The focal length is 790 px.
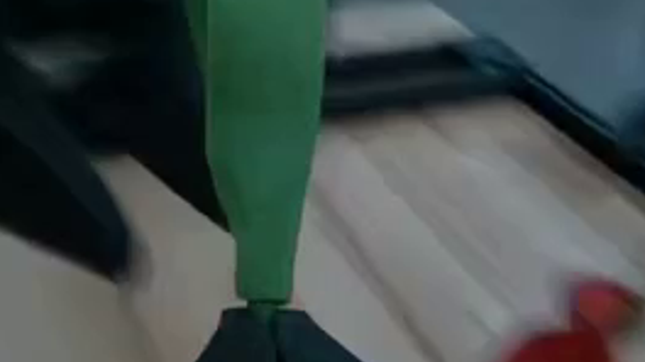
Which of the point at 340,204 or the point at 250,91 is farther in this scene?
the point at 340,204

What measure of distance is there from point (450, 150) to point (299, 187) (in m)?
0.496

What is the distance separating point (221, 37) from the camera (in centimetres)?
11.6

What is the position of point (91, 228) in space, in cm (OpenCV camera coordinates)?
(-4.6, 0.9, 15.2)

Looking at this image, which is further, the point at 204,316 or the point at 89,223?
the point at 204,316

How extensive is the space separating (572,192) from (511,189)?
1.78 inches

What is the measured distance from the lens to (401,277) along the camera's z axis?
48.0cm

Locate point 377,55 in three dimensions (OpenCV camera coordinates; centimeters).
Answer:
(4.2, -10.3, 67.4)

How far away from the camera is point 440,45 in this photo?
0.708 meters

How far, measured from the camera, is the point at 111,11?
0.686 ft

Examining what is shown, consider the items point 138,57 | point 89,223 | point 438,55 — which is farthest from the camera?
point 438,55

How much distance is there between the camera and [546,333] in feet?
1.155

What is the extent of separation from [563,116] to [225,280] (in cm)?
33.8

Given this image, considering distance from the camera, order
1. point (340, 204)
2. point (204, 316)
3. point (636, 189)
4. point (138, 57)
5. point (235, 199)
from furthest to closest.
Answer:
point (636, 189)
point (340, 204)
point (204, 316)
point (138, 57)
point (235, 199)

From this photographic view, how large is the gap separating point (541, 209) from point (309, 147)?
469 mm

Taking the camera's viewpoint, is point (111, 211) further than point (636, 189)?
No

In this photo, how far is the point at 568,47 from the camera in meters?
2.669

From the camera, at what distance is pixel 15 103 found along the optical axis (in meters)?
0.160

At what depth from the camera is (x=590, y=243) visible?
54.5cm

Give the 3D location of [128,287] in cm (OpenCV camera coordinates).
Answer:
(-10.7, 5.9, 42.6)

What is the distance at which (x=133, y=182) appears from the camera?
501mm

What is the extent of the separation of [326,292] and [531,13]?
8.436 ft

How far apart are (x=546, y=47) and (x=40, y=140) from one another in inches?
103.37
